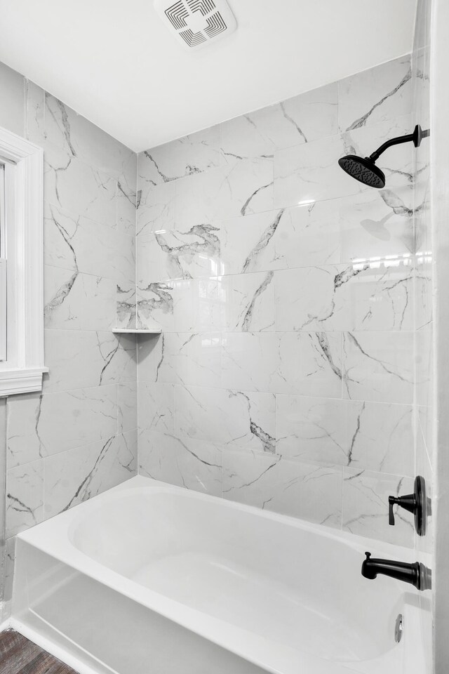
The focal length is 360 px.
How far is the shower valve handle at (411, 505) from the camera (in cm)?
83.0
